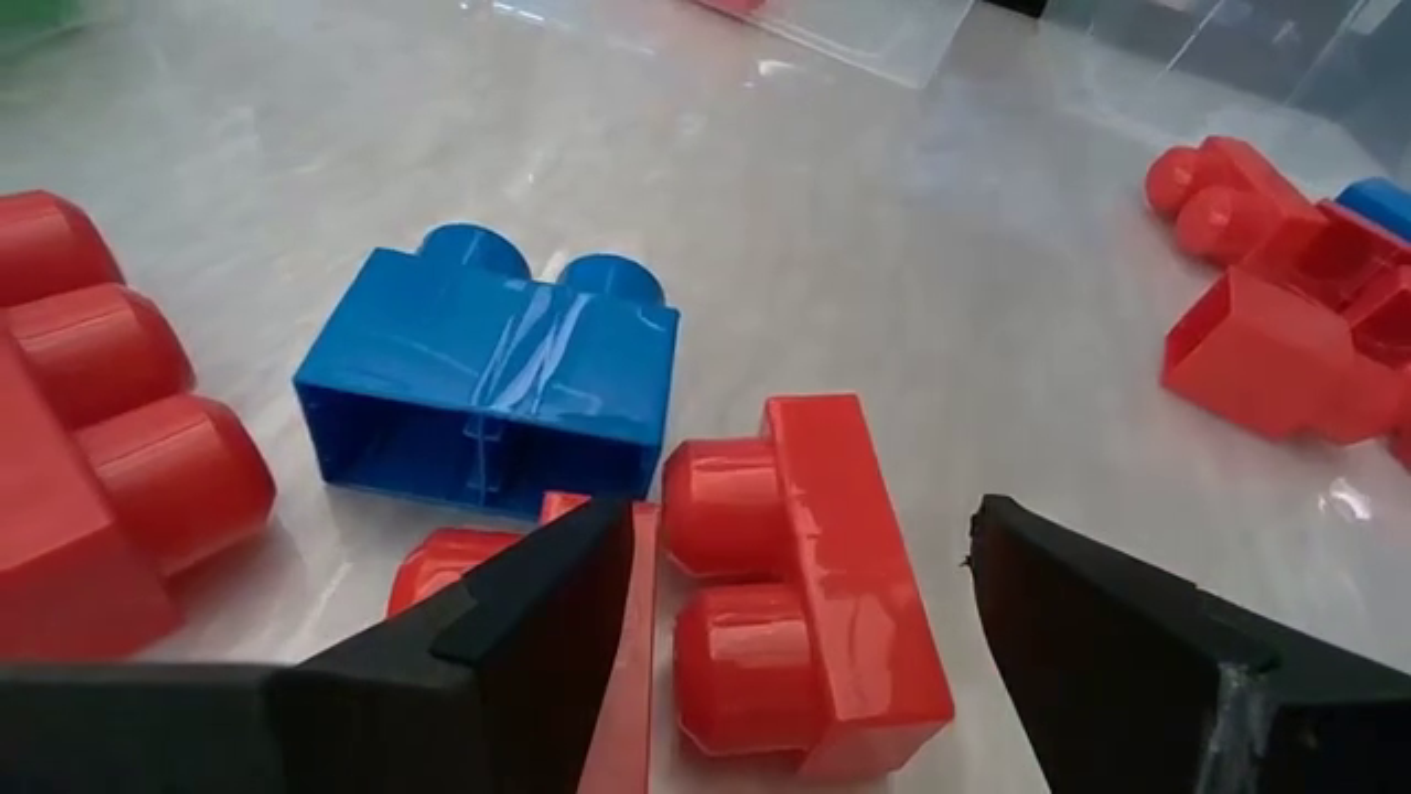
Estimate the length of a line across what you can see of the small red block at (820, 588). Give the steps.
Actual span: about 4.0 cm
Edge pixels: (674, 633), (908, 561)
Span in the image = sqrt((908 - 674)^2 + (633 - 561)^2) = 245 px
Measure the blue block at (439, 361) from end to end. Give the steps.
Actual span: about 6.2 cm
Edge pixels: (316, 338), (668, 404)
Span in the image = sqrt((668 - 316)^2 + (404 - 338)^2) = 358 px
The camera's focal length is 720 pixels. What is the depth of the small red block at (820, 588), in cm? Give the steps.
Distance = focal length * actual span / span in the image = 720 * 4.0 / 245 = 11.8 cm
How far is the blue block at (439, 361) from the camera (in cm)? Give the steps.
Distance = focal length * actual span / span in the image = 720 * 6.2 / 358 = 12.5 cm
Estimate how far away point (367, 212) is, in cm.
18.9
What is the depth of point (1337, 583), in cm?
18.4
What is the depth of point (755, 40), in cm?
31.5
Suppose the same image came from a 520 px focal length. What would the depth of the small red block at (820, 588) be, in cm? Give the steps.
Distance = focal length * actual span / span in the image = 520 * 4.0 / 245 = 8.5 cm
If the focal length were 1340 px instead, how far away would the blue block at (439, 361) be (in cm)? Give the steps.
Distance = focal length * actual span / span in the image = 1340 * 6.2 / 358 = 23.2 cm
